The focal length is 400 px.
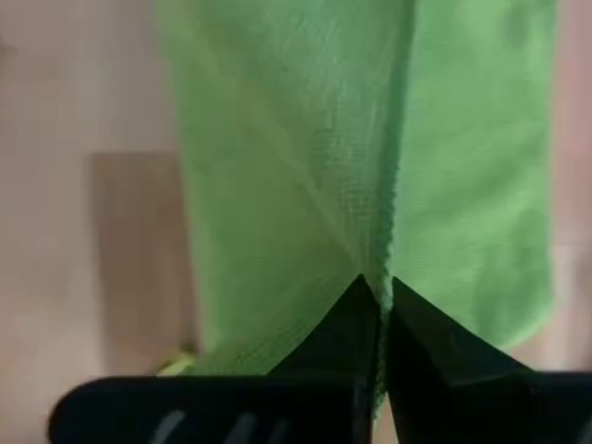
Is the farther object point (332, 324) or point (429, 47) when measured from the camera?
point (429, 47)

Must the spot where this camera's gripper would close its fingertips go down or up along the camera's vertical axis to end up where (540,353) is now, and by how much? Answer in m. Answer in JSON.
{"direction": "down", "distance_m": 0.051}

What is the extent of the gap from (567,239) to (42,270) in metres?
0.25

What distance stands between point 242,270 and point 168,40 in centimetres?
10.6

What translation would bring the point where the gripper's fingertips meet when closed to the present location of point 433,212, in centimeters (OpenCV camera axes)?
(4.5, -2.3, 8.2)

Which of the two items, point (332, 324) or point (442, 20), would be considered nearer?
point (332, 324)

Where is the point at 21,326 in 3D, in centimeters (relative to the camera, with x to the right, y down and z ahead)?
(-12.1, 4.6, 18.9)

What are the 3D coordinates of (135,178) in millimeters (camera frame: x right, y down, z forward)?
(-71, -19, 185)

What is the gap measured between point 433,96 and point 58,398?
0.22 metres

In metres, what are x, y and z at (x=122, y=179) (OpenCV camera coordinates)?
(-0.076, -0.019, 0.185)

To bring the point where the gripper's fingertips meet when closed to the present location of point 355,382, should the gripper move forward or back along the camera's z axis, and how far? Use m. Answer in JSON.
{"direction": "back", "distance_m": 0.071}

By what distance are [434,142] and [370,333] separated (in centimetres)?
14.1

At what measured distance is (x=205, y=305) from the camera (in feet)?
0.63

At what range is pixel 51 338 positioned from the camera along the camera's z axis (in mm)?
190

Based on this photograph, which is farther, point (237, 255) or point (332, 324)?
point (237, 255)

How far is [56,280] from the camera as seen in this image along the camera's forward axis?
188 mm

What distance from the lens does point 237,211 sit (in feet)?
0.61

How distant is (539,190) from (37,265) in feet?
0.79

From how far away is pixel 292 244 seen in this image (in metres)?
0.19

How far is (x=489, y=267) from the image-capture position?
19.3cm

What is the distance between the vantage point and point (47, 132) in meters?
0.18

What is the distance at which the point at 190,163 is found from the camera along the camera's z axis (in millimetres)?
185

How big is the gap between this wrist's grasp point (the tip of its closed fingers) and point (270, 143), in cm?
10.0

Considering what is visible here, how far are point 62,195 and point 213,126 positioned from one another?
0.237 ft

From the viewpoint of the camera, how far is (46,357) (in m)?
0.19
